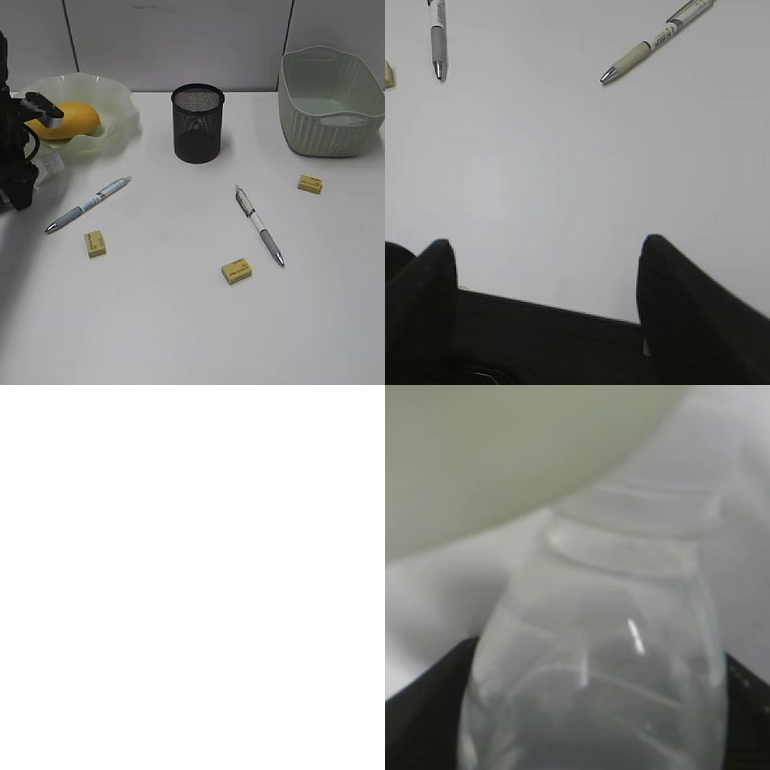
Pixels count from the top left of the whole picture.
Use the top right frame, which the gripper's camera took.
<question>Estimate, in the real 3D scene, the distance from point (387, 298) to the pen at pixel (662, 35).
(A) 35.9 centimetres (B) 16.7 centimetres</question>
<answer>(A) 35.9 centimetres</answer>
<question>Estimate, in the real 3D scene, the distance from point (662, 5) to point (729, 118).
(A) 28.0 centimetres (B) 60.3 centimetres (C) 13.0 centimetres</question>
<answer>(C) 13.0 centimetres</answer>
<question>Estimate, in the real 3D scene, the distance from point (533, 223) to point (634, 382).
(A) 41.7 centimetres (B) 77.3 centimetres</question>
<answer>(B) 77.3 centimetres</answer>
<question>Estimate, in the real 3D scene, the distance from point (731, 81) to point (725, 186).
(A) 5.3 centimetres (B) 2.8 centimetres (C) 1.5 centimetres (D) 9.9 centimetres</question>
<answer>(D) 9.9 centimetres</answer>
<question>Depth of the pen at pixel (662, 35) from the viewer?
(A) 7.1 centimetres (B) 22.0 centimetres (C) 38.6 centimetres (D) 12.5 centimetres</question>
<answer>(C) 38.6 centimetres</answer>
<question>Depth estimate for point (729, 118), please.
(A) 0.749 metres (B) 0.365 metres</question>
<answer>(B) 0.365 metres</answer>
